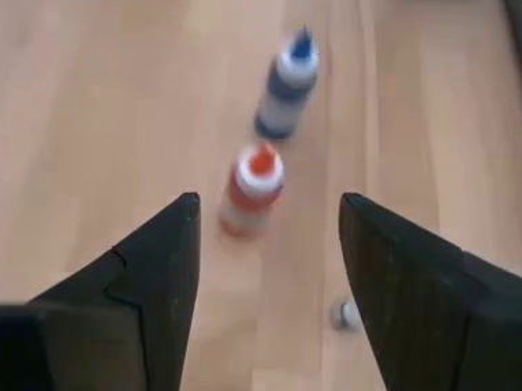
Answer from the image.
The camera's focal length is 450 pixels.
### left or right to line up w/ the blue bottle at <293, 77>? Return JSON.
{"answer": "right"}

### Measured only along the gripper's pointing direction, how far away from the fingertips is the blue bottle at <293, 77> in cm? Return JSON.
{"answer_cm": 20.7}

